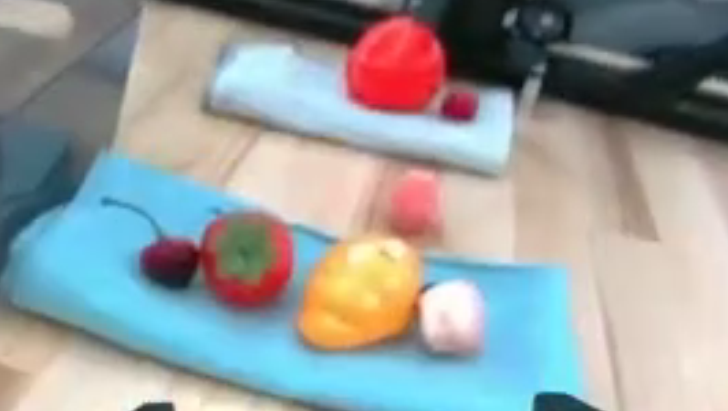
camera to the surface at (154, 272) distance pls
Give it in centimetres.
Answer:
35.4 centimetres
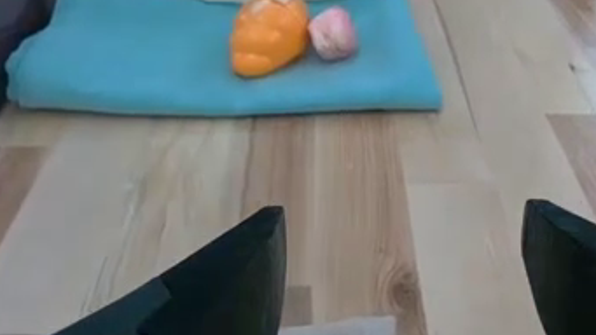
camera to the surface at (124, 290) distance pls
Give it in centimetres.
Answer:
23.7 centimetres
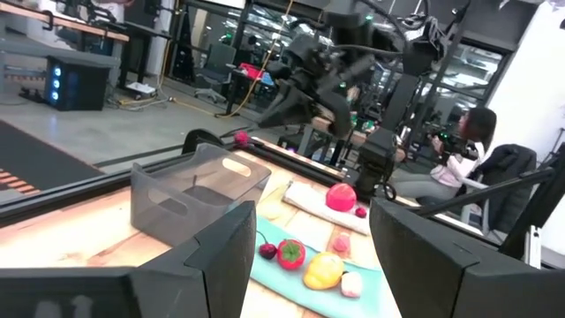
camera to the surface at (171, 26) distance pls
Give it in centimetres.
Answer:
445.9 centimetres
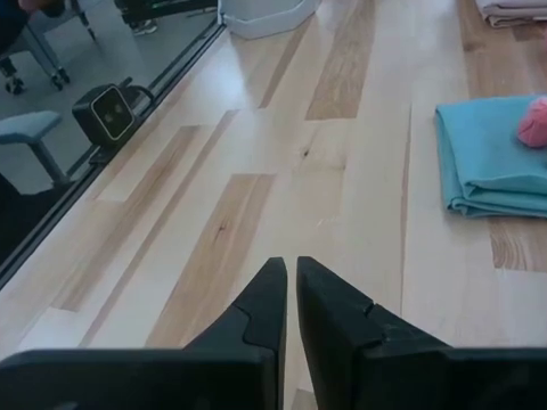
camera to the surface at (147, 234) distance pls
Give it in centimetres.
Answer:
27.3 centimetres
